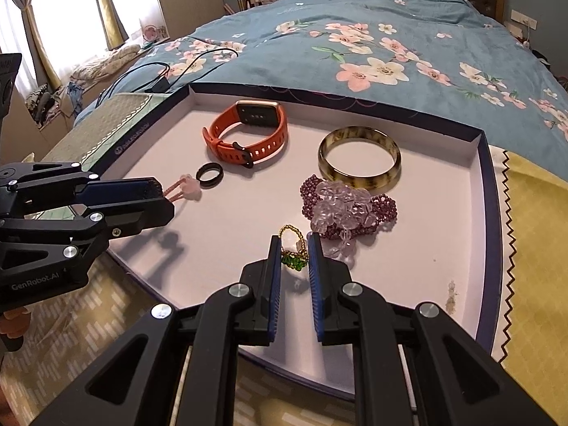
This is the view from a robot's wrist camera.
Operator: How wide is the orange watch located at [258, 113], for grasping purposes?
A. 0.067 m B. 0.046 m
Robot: A
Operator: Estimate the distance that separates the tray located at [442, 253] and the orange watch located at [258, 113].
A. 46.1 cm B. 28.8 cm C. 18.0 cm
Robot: C
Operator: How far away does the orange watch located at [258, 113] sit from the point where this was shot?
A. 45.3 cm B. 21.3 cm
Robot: B
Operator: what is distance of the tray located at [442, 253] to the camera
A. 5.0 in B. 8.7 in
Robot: A
